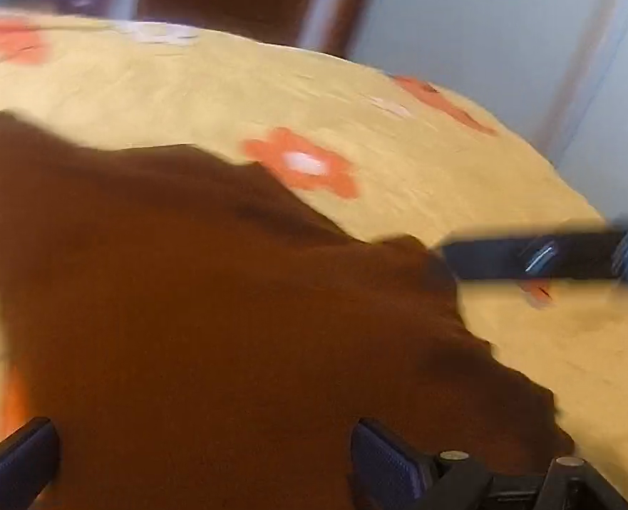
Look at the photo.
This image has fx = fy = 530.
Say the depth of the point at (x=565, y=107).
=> Looks like 95.3 cm.
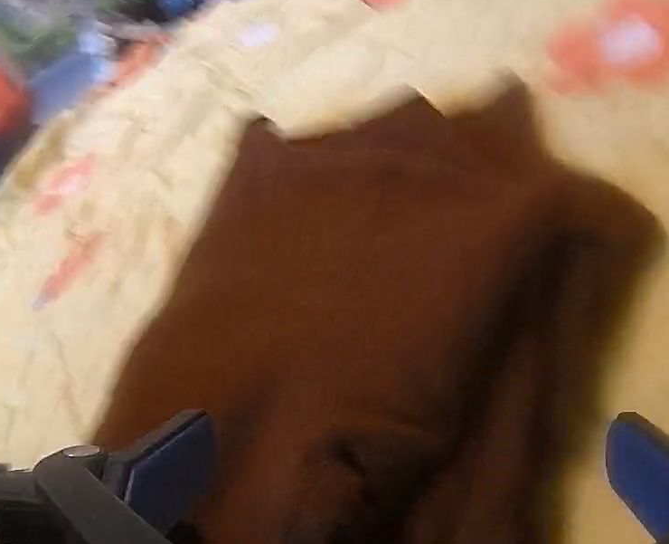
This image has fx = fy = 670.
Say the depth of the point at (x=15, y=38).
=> Looks like 229.2 cm.
